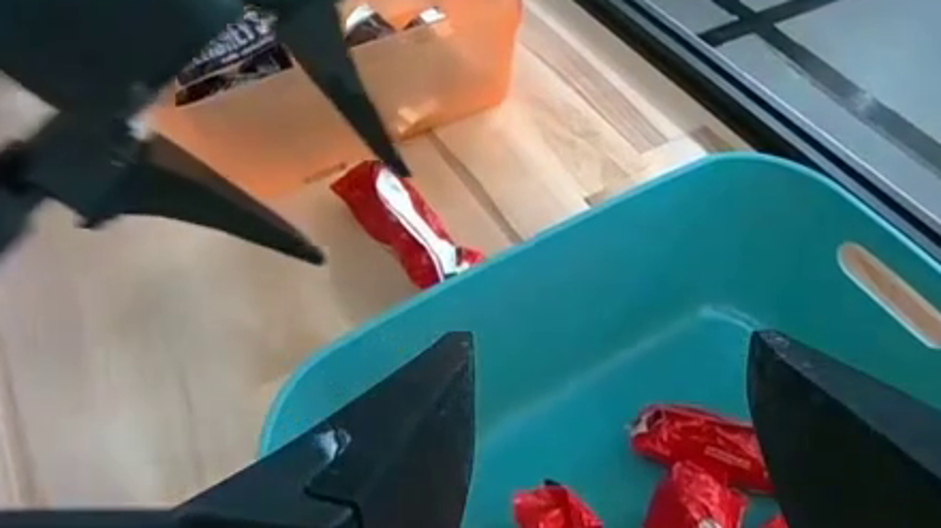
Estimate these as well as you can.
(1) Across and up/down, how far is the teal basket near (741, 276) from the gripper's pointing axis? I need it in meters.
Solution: right by 0.06, down by 0.06
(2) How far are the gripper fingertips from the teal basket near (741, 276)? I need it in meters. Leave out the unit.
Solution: 0.19
